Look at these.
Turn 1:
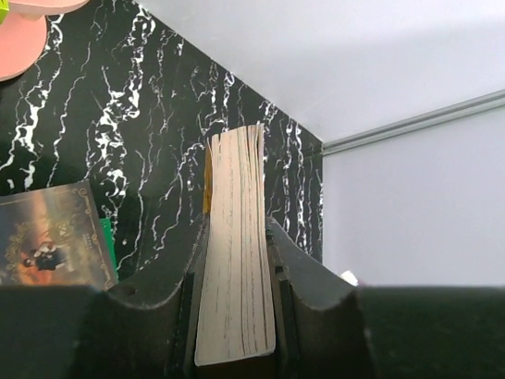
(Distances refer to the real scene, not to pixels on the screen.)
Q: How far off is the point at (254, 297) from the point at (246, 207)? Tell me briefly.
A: Approximately 0.038 meters.
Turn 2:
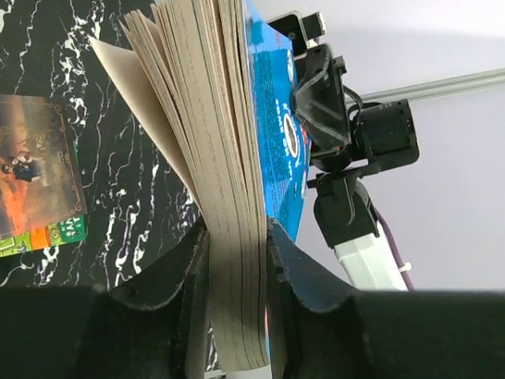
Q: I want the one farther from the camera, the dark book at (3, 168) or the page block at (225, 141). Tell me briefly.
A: The dark book is the farther one.
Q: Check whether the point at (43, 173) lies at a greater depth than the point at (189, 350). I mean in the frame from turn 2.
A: yes
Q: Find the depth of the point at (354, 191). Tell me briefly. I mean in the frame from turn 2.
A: 0.388 meters, roughly.
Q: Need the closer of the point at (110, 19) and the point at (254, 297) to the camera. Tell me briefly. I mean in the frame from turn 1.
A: The point at (254, 297), by the look of it.
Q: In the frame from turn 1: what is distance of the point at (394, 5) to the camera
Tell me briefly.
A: Somewhere near 0.595 meters.
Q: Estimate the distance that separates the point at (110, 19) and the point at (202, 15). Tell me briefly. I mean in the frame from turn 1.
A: Just about 0.161 meters.
